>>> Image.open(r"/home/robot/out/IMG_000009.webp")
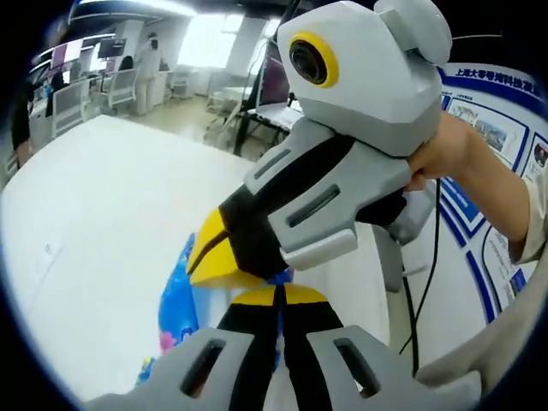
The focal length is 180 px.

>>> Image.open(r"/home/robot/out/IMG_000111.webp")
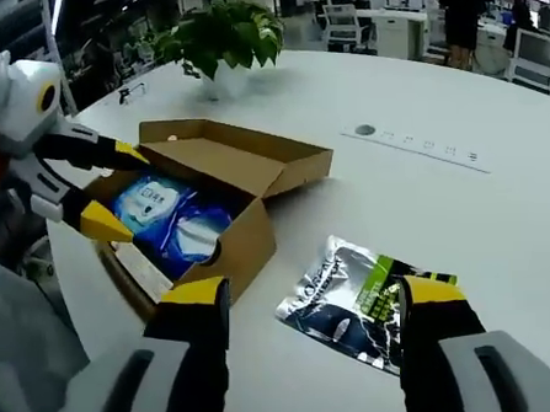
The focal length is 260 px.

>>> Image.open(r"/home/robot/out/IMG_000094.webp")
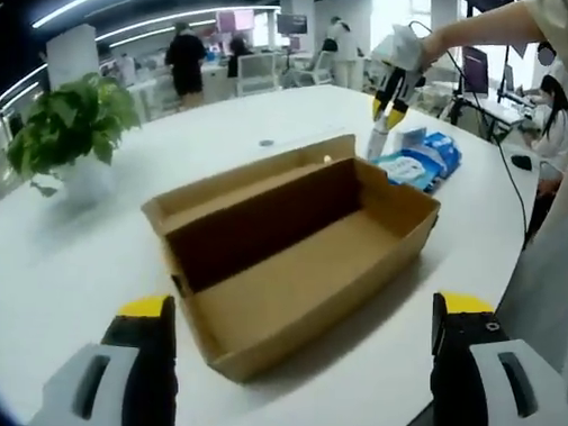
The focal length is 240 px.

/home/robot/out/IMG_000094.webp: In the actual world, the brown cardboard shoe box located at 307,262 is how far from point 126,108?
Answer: About 52.5 cm.
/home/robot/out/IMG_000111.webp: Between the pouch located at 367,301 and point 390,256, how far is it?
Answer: About 6.4 cm.
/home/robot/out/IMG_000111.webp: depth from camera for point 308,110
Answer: About 56.7 cm.
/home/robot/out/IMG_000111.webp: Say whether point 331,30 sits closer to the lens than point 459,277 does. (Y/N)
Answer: N.
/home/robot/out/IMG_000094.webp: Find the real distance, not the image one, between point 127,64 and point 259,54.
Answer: About 364.6 cm.
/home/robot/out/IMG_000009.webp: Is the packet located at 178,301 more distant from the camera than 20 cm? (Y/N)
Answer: N.
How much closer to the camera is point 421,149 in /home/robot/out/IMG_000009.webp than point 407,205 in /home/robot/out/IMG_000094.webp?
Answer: 21.7 cm.
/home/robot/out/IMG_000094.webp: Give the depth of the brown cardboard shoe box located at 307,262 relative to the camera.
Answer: About 30.5 cm.
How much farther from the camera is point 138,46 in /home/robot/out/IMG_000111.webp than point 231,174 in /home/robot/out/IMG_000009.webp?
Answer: 429.9 cm.
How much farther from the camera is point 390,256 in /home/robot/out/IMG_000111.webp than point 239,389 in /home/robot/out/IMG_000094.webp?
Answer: 8.6 cm.
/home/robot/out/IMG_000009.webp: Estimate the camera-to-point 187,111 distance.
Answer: About 271.2 cm.
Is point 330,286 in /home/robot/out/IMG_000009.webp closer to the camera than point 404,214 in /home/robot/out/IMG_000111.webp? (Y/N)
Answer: Y.
